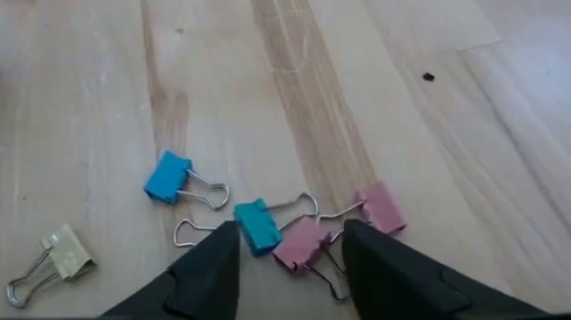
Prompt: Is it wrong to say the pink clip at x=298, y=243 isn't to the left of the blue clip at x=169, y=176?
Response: No

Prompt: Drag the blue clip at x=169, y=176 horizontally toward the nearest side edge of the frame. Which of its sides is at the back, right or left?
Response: Right

